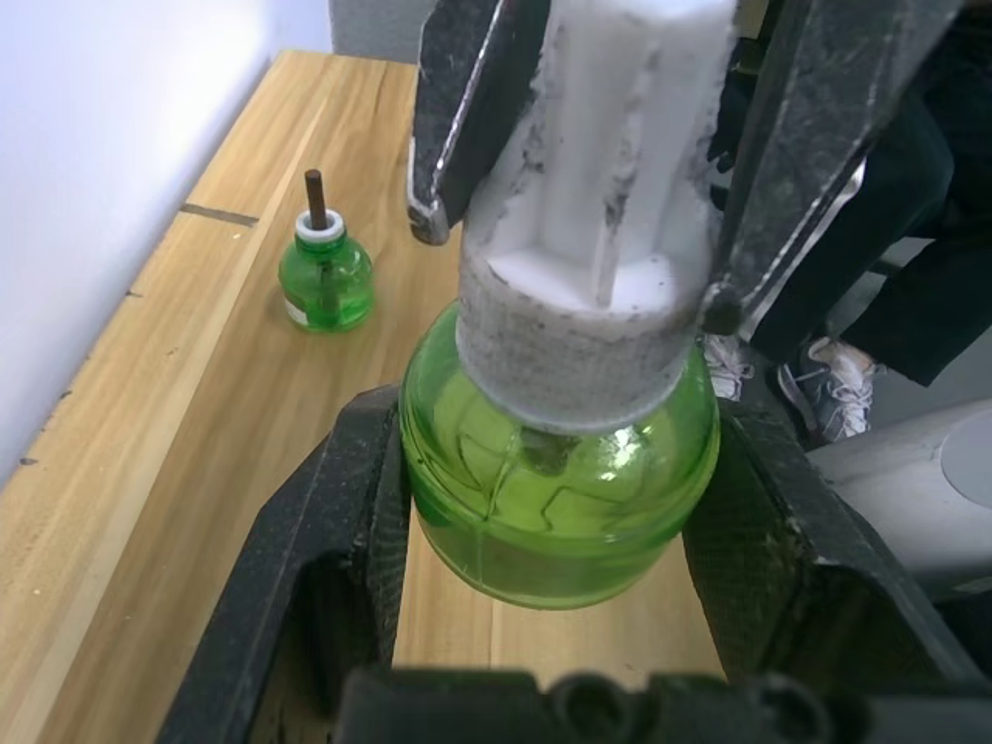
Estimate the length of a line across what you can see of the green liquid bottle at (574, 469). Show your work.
Real size: about 3.8 cm
Edges: (402, 437), (701, 494)
Apparent size = sqrt((701 - 402)^2 + (494 - 437)^2) = 304 px
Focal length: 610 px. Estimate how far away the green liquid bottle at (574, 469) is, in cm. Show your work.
Distance = focal length * real size / apparent size = 610 * 3.8 / 304 = 7.6 cm
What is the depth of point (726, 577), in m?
0.075
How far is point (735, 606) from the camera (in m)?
0.073
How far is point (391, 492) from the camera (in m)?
0.075
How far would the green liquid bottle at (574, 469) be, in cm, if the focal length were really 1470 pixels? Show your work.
Distance = focal length * real size / apparent size = 1470 * 3.8 / 304 = 18.4 cm
